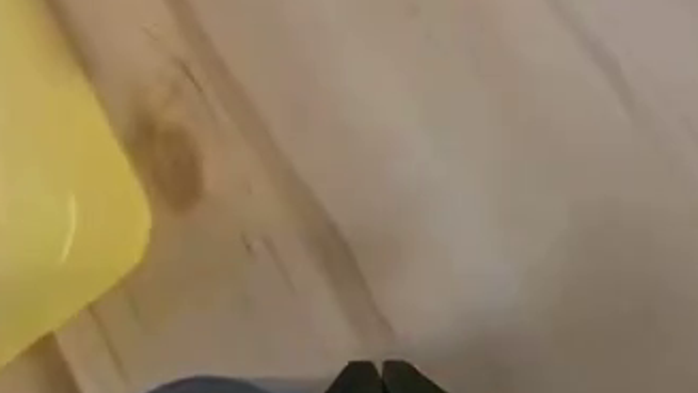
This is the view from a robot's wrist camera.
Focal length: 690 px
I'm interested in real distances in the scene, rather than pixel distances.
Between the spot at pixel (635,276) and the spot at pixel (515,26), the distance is 6.9 cm.
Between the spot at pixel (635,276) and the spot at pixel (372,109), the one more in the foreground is the spot at pixel (635,276).
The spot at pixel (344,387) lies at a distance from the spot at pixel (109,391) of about 14.1 cm.
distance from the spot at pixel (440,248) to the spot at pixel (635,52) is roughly 6.6 cm
